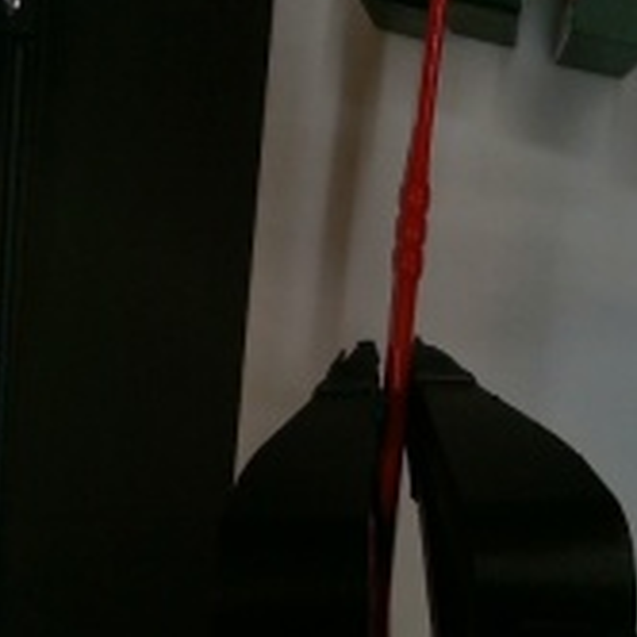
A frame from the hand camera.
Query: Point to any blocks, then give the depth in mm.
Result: (635, 1), 131 millimeters
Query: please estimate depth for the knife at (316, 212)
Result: I can't find the knife in this picture.
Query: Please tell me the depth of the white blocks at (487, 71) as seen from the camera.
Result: The camera can't see the white blocks from here.
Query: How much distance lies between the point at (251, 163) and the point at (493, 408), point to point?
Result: Roughly 126 millimeters
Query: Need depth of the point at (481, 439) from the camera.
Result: Roughly 88 millimeters
